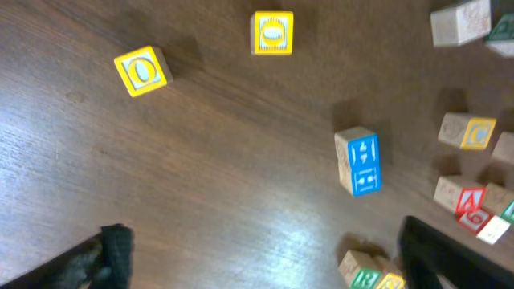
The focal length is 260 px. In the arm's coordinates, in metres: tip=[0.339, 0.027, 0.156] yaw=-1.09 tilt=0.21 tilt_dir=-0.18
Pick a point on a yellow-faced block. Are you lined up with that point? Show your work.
Yellow-faced block: at (480, 125)
Spot straight below the gripper: (234, 130)
Offset right in the picture ~ 0.240 m
Offset up in the picture ~ 0.009 m
Picture right, in the arm's axes = (cos(yaw), sin(yaw)) = (cos(-1.09), sin(-1.09)) = (0.462, -0.887)
Picture up, in the arm's axes = (-sin(yaw), cos(yaw)) = (0.887, 0.462)
Move = offset right * picture right + offset up * picture up = 0.240 * (0.462, -0.887) + 0.009 * (0.887, 0.462) = (0.119, -0.209) m
New position = tip + move = (0.339, 0.027) + (0.119, -0.209) = (0.458, -0.182) m
Length of the move = sqrt(0.119**2 + (-0.209)**2) = 0.241 m
Lined up (within 0.02 m)? 0.241 >= 0.02, so no
